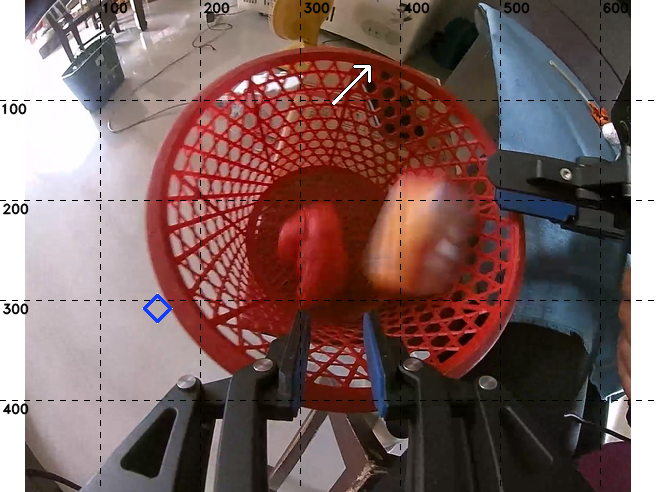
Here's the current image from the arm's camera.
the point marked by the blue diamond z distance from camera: 0.579 meters
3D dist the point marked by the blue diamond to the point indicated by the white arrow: 0.734 meters
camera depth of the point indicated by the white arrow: 0.165 meters
